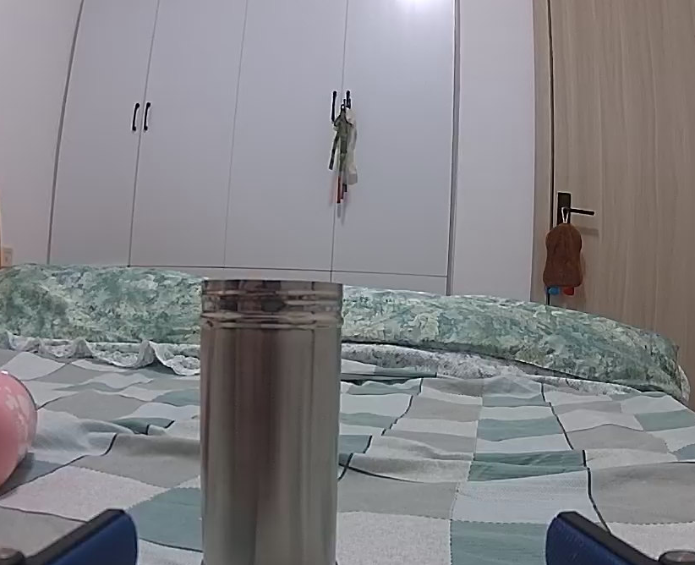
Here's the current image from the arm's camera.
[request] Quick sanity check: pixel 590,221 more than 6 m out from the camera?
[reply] No
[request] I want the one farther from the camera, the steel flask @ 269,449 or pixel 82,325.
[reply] Pixel 82,325
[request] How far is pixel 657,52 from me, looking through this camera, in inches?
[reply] 87.9 in
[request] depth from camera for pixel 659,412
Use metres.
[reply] 0.747 m
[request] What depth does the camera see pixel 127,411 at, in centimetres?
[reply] 69.5 cm
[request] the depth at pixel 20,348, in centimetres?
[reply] 108.2 cm
